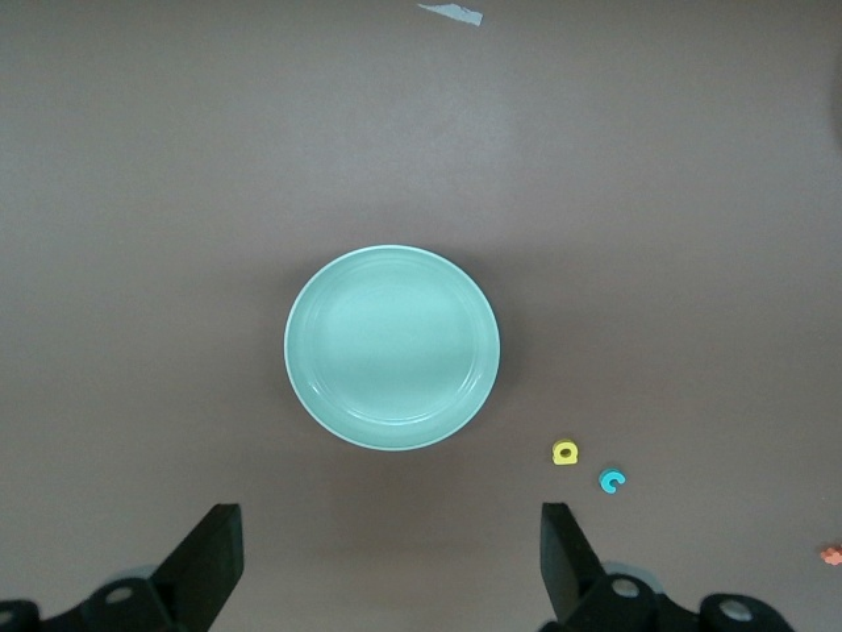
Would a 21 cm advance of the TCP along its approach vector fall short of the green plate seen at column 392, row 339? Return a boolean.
True

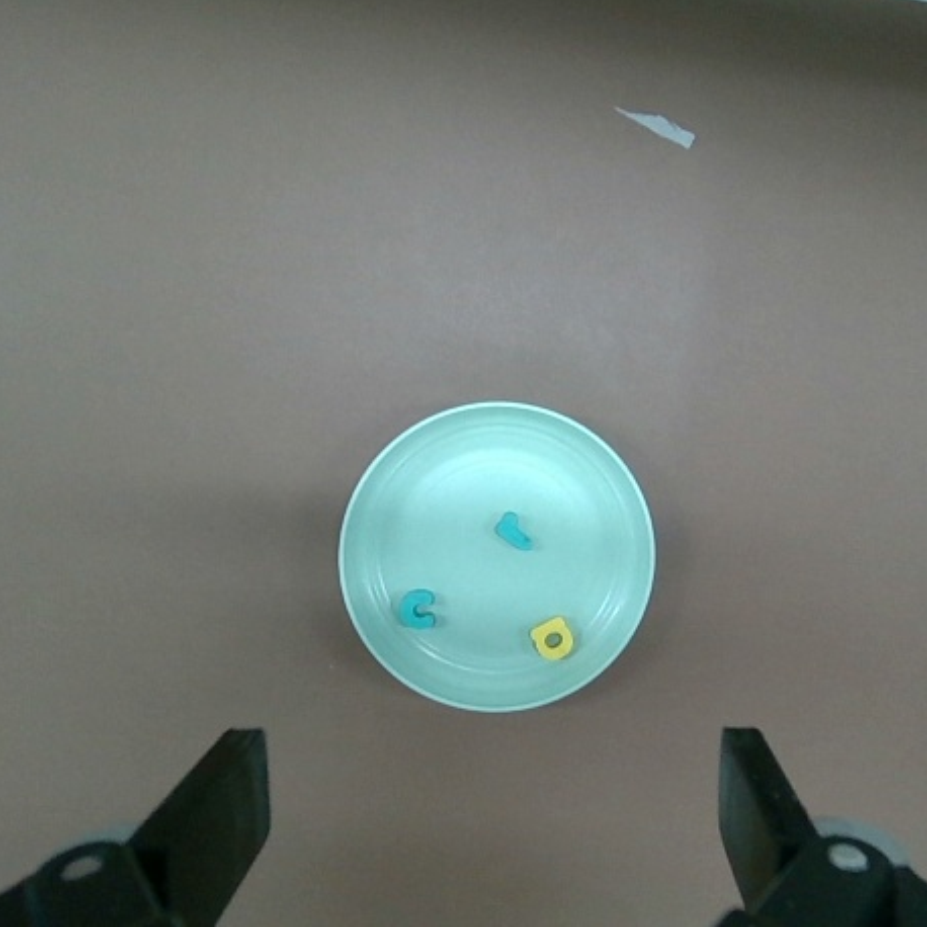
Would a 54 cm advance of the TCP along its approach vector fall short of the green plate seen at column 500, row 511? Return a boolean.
False

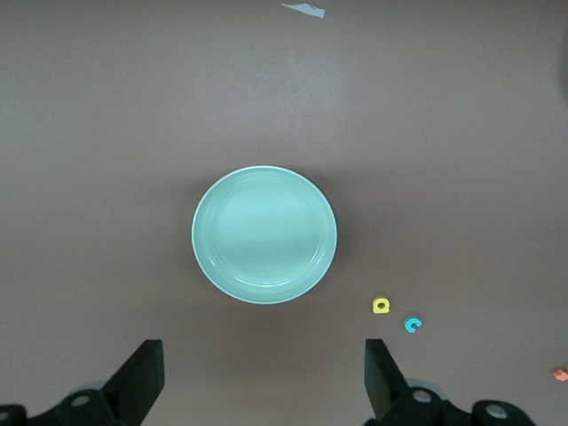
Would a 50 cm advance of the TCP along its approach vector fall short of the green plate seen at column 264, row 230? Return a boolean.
False

